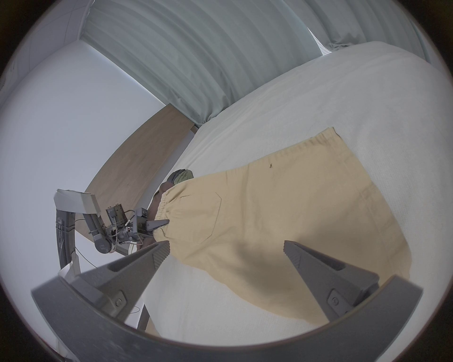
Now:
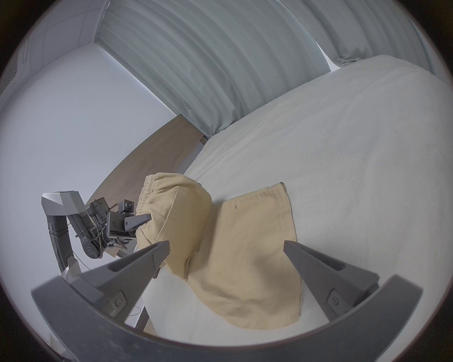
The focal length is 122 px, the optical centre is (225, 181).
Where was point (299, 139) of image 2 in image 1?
[288, 117]
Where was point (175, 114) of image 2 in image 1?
[164, 104]
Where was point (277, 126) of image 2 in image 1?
[267, 107]
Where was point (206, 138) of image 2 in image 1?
[197, 126]
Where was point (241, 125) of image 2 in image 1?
[232, 110]
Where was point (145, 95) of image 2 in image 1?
[133, 86]
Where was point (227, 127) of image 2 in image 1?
[218, 114]
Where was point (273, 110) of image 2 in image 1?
[263, 94]
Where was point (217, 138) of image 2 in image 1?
[208, 126]
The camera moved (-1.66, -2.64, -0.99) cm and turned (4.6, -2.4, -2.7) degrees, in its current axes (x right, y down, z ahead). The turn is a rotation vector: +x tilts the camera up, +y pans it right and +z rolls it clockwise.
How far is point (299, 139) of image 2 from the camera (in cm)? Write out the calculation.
Match in image 1: (288, 117)
Lens distortion: too large to triangulate
Depth ~ 32.3 cm
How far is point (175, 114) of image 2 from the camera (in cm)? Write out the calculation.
Match in image 1: (164, 104)
Lens distortion: too large to triangulate
Depth ~ 129.2 cm
